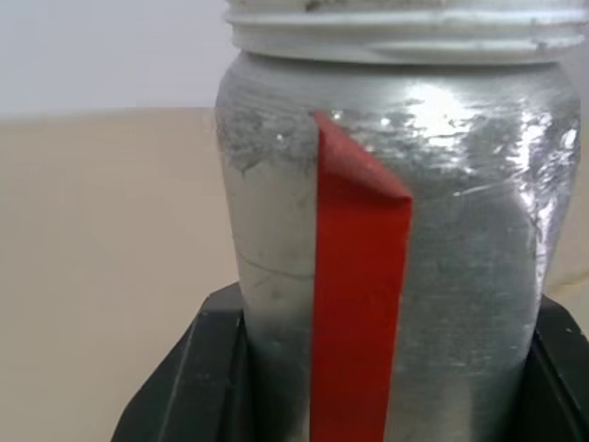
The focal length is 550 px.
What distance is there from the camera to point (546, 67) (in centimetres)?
6.3

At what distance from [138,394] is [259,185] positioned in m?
0.03

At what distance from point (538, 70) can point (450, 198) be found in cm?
1.9

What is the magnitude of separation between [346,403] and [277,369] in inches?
0.42

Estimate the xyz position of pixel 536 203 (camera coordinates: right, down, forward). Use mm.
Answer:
(27, -2, 61)

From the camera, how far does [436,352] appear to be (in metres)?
0.06

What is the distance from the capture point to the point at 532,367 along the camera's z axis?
7.0 cm

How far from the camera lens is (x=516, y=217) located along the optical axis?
6.0 centimetres

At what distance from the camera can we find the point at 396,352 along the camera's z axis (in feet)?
0.20

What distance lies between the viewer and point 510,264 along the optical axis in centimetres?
6.1

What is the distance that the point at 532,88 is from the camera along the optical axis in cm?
6.1

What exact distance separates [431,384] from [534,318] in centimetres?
1.7

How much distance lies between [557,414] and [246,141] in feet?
0.16

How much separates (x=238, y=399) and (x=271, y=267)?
1.7 cm

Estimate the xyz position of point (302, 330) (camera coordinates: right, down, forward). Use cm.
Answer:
(0.1, 1.3, 6.5)

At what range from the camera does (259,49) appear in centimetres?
6.4

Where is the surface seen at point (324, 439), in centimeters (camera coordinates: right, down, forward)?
(0.4, 2.7, 6.6)

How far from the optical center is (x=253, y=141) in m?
0.06
